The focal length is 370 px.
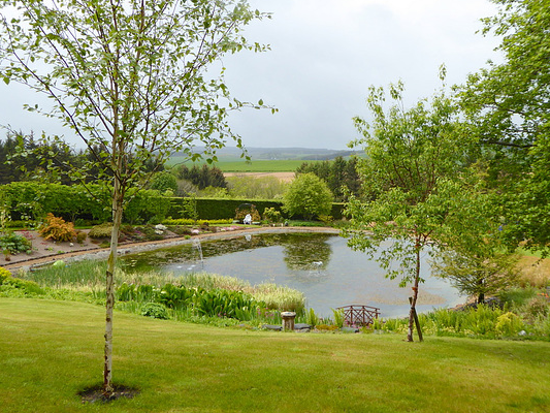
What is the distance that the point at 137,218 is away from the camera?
29975 mm

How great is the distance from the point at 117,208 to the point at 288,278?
13649 mm

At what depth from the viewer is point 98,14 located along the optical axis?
391 cm

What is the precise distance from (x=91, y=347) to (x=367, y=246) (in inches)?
207

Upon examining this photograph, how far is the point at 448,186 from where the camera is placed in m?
6.96

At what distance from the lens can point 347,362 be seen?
6145 millimetres

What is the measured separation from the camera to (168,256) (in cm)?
2214

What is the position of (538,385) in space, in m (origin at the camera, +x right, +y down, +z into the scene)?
(3.84, 2.61, 5.47)

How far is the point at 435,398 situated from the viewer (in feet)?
16.0

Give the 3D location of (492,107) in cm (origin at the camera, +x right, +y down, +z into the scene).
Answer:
(560, -254, 938)

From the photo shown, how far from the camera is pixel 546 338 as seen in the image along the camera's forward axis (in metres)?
8.95

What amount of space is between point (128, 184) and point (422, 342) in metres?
6.96

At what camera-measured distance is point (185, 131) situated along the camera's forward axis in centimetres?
423

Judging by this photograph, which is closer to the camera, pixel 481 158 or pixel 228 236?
pixel 481 158

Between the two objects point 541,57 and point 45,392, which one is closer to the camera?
point 45,392

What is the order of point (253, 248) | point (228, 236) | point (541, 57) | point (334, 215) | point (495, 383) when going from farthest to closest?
point (334, 215) → point (228, 236) → point (253, 248) → point (541, 57) → point (495, 383)

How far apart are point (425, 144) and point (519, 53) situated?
3.14m

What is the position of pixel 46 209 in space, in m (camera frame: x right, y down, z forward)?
(-14.89, 0.14, 24.89)

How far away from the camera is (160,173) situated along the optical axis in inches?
182

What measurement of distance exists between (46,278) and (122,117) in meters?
13.6

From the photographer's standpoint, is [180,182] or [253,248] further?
[180,182]

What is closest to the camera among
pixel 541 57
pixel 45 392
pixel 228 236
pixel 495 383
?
pixel 45 392

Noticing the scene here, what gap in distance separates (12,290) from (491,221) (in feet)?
45.0
